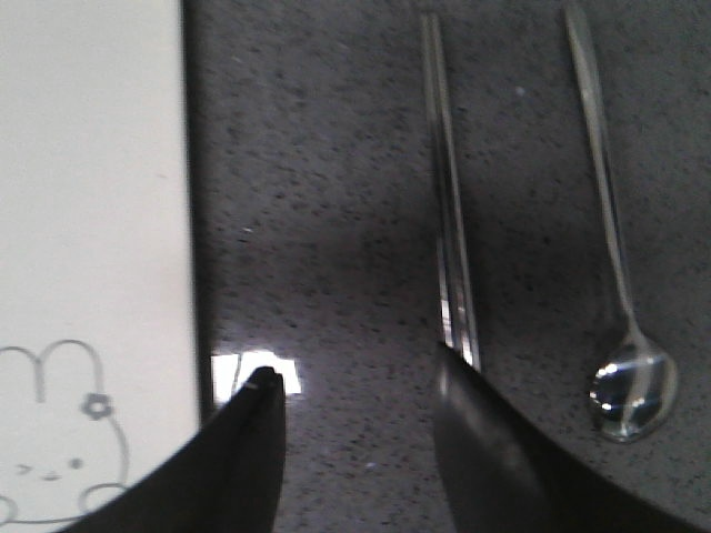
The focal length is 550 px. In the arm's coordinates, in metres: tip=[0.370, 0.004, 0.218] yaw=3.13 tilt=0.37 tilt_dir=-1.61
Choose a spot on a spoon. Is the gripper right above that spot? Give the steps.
Spoon: pixel (633, 389)
Spot straight below the gripper: (361, 335)
Gap right in the picture ~ 0.110 m
Gap up in the picture ~ -0.025 m
Picture right, in the arm's axes = (cos(yaw), sin(yaw)) = (cos(3.13), sin(3.13)) = (-1.000, 0.012)
Picture up, in the arm's axes = (-sin(yaw), cos(yaw)) = (-0.012, -1.000)
Move = gap right * picture right + gap up * picture up = 0.110 * (-1.000, 0.012) + (-0.025) * (-0.012, -1.000) = (-0.110, 0.026) m
New position = tip + move = (0.370, 0.004) + (-0.110, 0.026) = (0.260, 0.030) m
Distance to move = sqrt((-0.110)**2 + 0.026**2) = 0.113 m
Lined up (within 0.02 m)? 0.113 >= 0.02, so no
